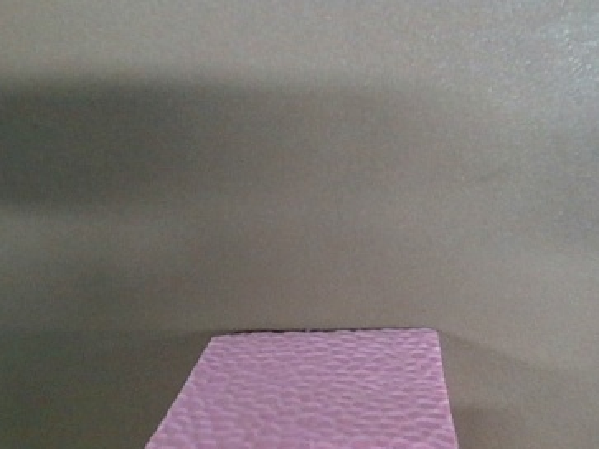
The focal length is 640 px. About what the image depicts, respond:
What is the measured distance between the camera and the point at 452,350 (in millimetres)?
167

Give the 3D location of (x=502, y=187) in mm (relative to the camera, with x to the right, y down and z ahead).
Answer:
(50, -9, 155)

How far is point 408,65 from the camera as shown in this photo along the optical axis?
153 millimetres

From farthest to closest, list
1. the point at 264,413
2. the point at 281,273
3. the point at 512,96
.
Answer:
1. the point at 281,273
2. the point at 512,96
3. the point at 264,413

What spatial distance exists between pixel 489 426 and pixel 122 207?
0.380 ft

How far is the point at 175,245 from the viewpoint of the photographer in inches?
6.87

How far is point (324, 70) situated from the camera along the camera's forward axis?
15.7cm

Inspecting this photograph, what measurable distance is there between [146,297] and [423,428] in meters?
0.091

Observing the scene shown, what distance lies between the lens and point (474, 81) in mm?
151

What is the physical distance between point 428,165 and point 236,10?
6.0cm

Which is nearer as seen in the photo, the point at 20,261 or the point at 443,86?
the point at 443,86

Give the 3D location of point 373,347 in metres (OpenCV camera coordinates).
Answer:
(0.019, 0.031, 0.158)

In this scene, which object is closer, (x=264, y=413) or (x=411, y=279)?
(x=264, y=413)

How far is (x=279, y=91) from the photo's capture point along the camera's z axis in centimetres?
16.0

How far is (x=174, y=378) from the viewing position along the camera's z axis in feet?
0.602

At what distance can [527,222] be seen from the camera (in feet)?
0.511

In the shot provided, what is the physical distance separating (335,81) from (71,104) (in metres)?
0.069

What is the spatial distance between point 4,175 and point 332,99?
0.298 ft

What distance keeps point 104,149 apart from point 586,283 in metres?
0.129

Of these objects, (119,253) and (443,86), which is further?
(119,253)

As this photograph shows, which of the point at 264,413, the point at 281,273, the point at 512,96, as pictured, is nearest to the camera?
the point at 264,413

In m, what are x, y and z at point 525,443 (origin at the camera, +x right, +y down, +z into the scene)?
(0.063, 0.061, 0.169)

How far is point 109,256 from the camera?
17.9 cm
